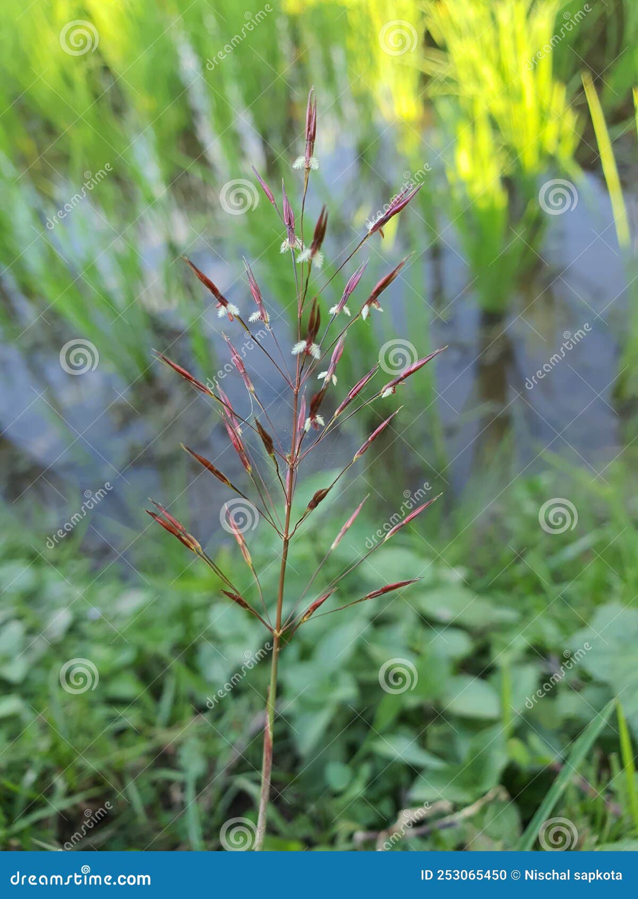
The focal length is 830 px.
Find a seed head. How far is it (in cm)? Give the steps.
Position in the image: (407, 373)
Edges: (381, 394), (444, 346)
Span in pixels = sqrt((444 - 381)^2 + (394 - 346)^2) = 79 px
Physical span ≈ 1.2 cm
Distance from the camera = focal length * physical span / span in pixels = 830 * 1.2 / 79 = 12.6 cm
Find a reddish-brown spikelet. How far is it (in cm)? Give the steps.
Position in the image: (256, 293)
Edges: (244, 259), (266, 324)
Span in pixels = sqrt((266 - 244)^2 + (324 - 259)^2) = 69 px
Physical span ≈ 1.1 cm
Distance from the camera = focal length * physical span / span in pixels = 830 * 1.1 / 69 = 13.2 cm
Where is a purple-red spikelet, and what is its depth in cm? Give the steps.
Position in the image: (215, 292)
Edges: (185, 256), (232, 320)
Span in pixels = sqrt((232 - 185)^2 + (320 - 256)^2) = 79 px
Physical span ≈ 1.2 cm
Distance from the camera = focal length * physical span / span in pixels = 830 * 1.2 / 79 = 12.6 cm
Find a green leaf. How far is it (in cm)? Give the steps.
Position in the image: (565, 777)
Edges: (520, 850), (612, 699)
Span in pixels = sqrt((612 - 520)^2 + (850 - 699)^2) = 177 px
Physical span ≈ 4.4 cm
Distance from the camera = focal length * physical span / span in pixels = 830 * 4.4 / 177 = 20.6 cm
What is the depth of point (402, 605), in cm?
26.6
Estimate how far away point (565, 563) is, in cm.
30.2
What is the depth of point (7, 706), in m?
0.25
